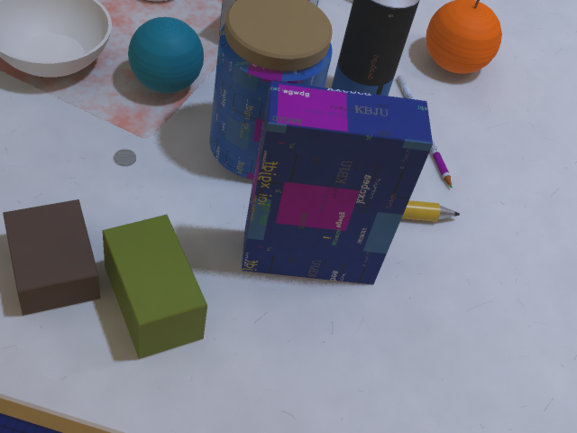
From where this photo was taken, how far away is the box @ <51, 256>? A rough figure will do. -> 53 cm
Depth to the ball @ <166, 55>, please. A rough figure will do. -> 64 cm
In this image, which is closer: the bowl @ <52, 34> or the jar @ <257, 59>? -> the jar
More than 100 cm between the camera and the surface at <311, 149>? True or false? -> false
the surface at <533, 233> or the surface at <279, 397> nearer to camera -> the surface at <279, 397>
